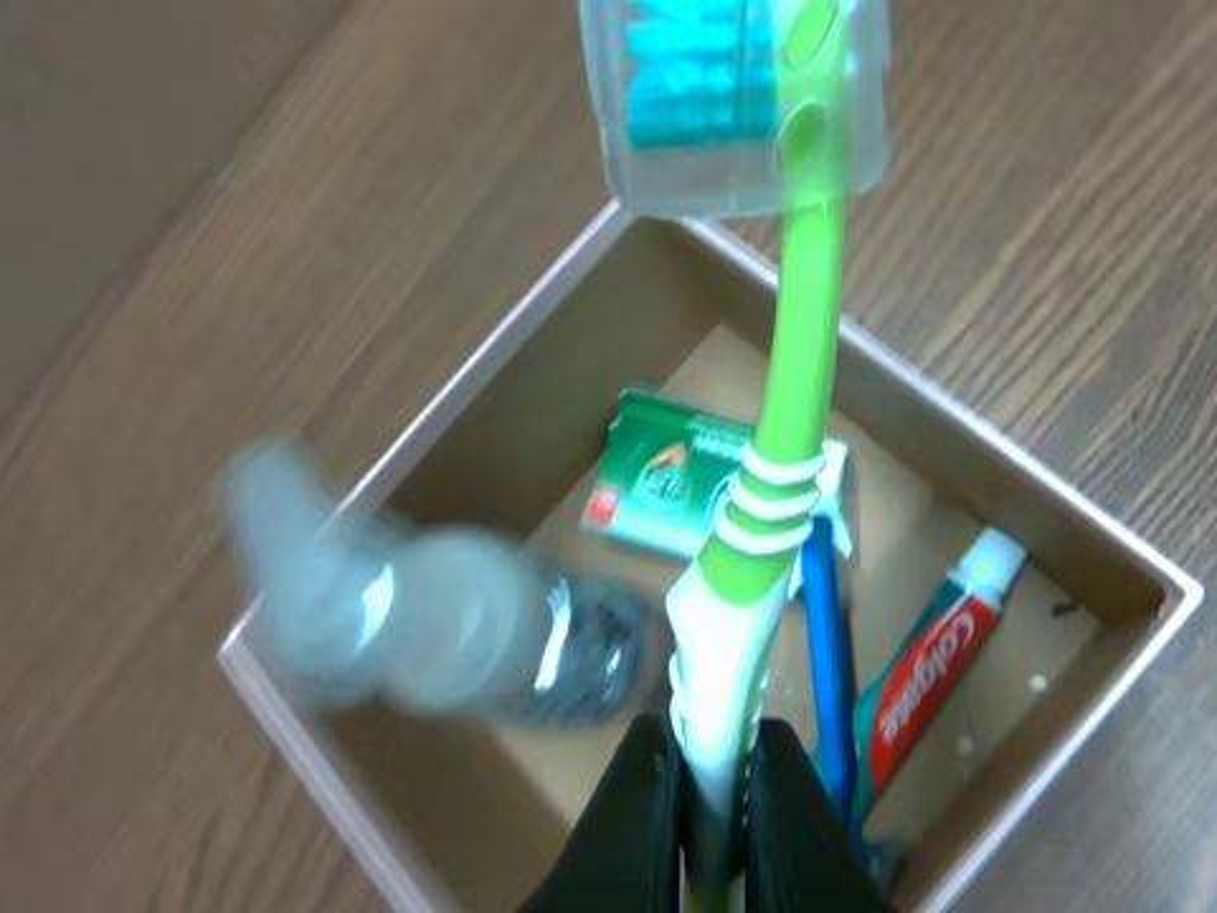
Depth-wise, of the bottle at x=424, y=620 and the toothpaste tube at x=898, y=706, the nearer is the bottle.
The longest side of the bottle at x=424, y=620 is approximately 3.9 inches.
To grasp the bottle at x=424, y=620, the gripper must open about 1.7 inches.
